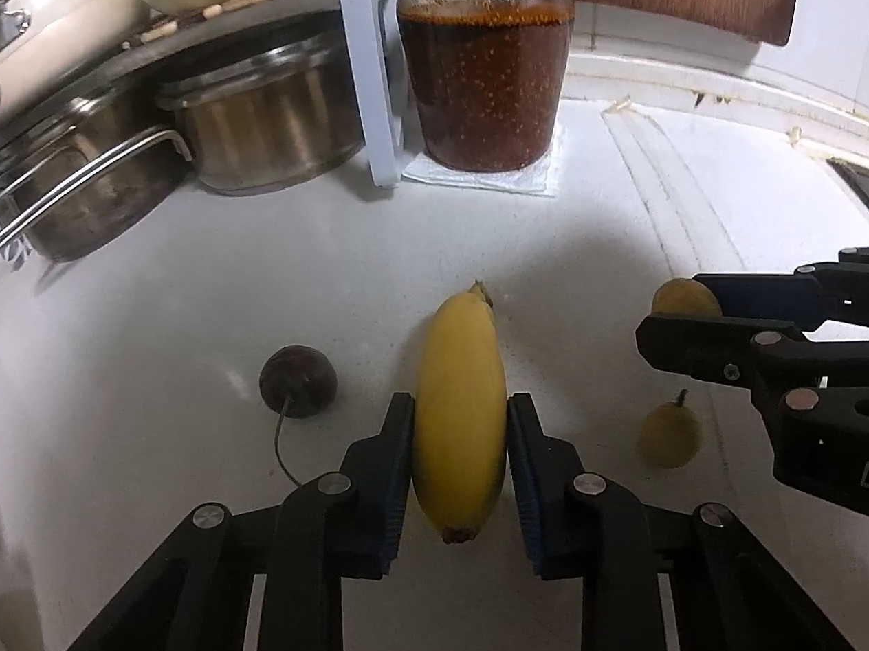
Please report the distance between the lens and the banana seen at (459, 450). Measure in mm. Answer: 98
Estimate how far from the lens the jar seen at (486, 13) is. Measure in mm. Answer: 173
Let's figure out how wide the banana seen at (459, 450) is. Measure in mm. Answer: 24
